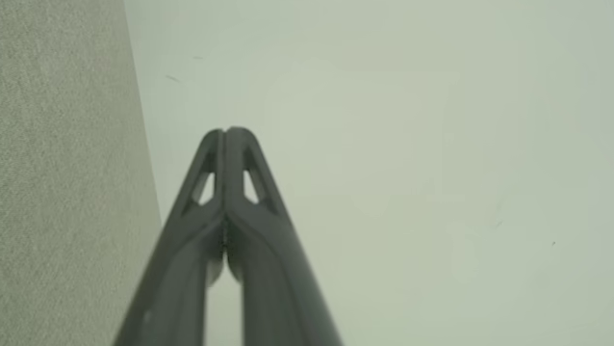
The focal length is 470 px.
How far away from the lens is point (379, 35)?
528 mm

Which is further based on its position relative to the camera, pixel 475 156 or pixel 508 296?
pixel 508 296

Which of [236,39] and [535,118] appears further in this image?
[535,118]

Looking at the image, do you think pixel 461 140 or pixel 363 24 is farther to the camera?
pixel 461 140

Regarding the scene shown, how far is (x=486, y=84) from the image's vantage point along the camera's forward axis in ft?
1.869

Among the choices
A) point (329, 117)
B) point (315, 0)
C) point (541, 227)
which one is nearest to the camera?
point (315, 0)

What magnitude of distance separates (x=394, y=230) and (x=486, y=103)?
205 millimetres

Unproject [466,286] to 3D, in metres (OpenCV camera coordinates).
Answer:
(0.224, 0.160, 0.729)

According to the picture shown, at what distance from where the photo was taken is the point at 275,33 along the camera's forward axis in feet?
1.700

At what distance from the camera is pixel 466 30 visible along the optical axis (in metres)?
0.533

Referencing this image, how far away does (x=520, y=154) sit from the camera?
2.043 ft

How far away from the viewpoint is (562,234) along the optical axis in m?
0.690

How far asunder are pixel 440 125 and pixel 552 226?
0.738 ft

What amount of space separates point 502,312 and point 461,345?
8.4cm

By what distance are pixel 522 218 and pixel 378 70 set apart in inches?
11.51

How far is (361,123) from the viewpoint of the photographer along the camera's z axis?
584 millimetres

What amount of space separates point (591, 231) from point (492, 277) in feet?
0.456

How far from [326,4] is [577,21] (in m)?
0.271

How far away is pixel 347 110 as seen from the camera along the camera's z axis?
22.56 inches

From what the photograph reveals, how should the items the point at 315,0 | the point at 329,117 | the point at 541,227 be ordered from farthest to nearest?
the point at 541,227 > the point at 329,117 > the point at 315,0

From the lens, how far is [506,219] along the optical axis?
26.44 inches

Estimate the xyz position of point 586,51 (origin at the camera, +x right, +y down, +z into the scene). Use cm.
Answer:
(30.7, -13.6, 55.6)

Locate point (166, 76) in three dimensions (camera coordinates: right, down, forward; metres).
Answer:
(-0.168, -0.117, 0.536)
